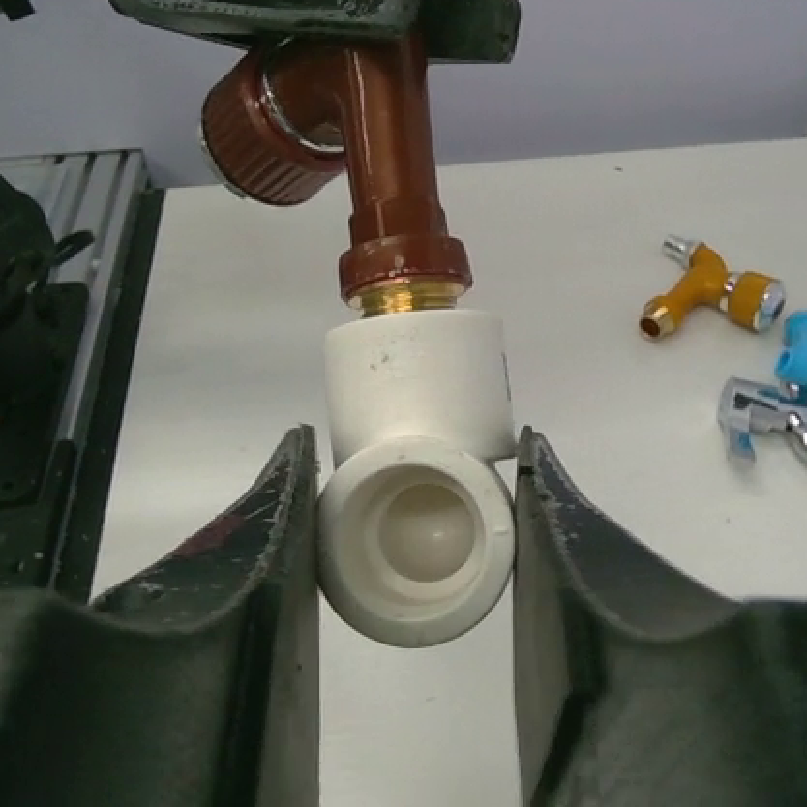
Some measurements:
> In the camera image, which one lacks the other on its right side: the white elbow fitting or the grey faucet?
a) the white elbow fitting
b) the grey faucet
b) the grey faucet
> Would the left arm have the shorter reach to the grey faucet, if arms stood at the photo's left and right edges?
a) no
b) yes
a) no
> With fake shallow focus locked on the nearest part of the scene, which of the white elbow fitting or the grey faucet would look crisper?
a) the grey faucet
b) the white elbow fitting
b) the white elbow fitting
